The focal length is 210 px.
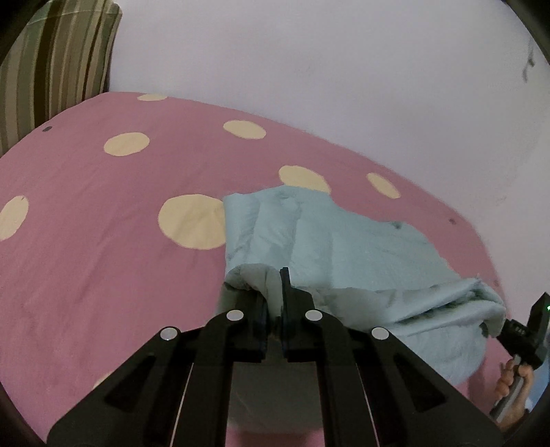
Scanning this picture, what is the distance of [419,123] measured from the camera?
50.8 centimetres

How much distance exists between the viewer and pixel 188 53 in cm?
45.9

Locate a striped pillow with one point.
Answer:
(58,65)

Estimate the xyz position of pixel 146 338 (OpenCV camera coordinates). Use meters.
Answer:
(-0.121, 0.107, 0.151)

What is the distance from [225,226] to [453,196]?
876 millimetres

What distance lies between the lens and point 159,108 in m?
0.461

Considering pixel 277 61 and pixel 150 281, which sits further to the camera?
pixel 277 61

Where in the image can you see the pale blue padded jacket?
[330,248]

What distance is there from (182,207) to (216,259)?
0.092m

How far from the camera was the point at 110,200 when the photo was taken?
233 mm

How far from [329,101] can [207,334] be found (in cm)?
63.7

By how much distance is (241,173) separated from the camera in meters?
0.360

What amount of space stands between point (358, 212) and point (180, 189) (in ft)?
1.035

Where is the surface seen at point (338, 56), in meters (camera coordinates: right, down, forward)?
(0.171, -0.463, 0.433)

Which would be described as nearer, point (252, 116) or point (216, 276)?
point (216, 276)

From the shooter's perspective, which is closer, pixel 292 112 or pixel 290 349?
pixel 290 349

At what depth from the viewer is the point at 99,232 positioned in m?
0.198

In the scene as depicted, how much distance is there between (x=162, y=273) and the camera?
0.660ft

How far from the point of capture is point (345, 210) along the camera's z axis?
14.82 inches
